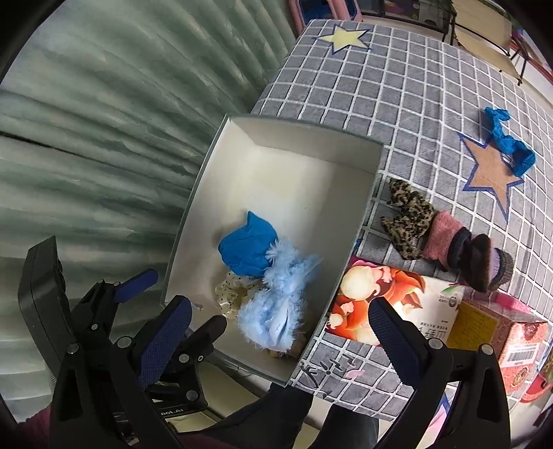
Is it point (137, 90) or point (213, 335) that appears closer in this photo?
point (213, 335)

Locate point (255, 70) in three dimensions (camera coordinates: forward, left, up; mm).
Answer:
(751, 104, 756)

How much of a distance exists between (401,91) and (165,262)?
2.800 feet

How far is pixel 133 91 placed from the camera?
38.5 cm

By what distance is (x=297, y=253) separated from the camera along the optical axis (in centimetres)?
25.7

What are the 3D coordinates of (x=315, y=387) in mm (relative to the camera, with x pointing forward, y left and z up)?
(260, -55, -228)

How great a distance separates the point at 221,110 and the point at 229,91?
101 millimetres

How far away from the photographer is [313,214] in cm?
29.1

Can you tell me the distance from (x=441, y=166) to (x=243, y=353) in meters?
0.371

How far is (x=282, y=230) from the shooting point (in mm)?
305

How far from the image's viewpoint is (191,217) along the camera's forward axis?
261 mm

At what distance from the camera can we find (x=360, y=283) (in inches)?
8.11

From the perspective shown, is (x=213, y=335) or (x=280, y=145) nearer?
(x=213, y=335)

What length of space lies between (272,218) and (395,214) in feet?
0.570

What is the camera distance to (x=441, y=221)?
21.1 cm

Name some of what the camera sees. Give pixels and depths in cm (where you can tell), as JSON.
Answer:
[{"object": "twisted blue cloth", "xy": [508, 145]}, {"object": "grid-patterned tablecloth", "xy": [397, 104], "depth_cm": 25.4}, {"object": "leopard-print fabric", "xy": [406, 221], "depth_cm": 21.1}]

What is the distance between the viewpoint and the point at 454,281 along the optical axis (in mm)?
214

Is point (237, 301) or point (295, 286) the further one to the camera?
point (237, 301)
